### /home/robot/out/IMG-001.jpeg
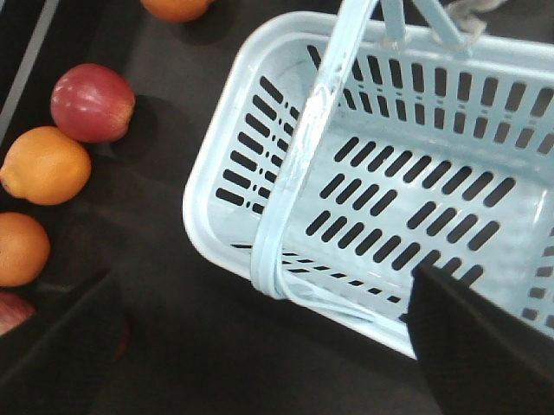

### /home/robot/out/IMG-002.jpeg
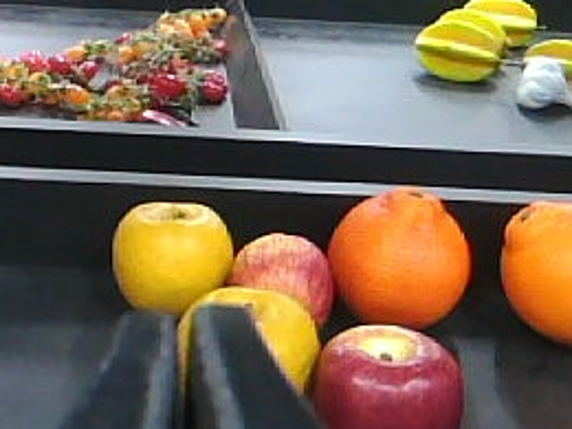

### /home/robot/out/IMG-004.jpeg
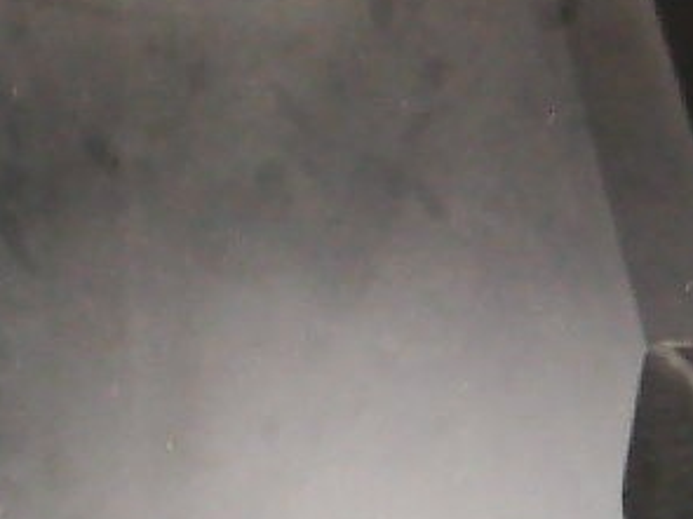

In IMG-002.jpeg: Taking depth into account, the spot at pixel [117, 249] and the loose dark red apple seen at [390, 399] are 9.0 in apart.
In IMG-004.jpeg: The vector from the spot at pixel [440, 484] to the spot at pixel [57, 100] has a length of 8.6 in.
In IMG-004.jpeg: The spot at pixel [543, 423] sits 17.8 in from the camera.
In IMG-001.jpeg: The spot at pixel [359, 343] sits 15.3 in from the camera.
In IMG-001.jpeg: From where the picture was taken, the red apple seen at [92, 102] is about 18.8 in away.
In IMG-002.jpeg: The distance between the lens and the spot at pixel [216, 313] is 4.5 in.
